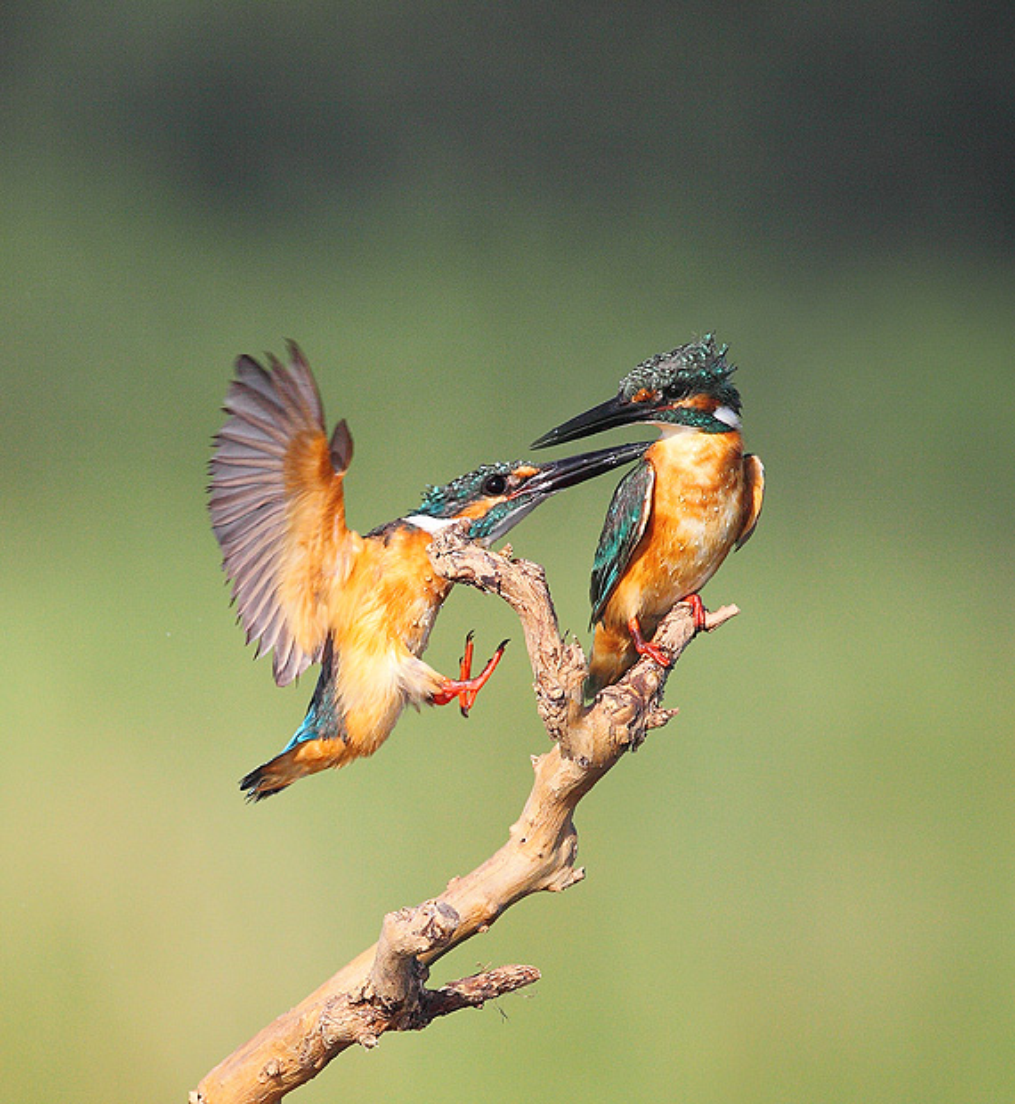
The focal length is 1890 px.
The forked branch at pixel x=501, y=875: how wide? (Unit: centimeters) Digits only.
Answer:
2.5
So how far away from us is the forked branch at pixel x=501, y=875 in this picture? (Unit: centimeters) Digits only.
Answer:
61.3
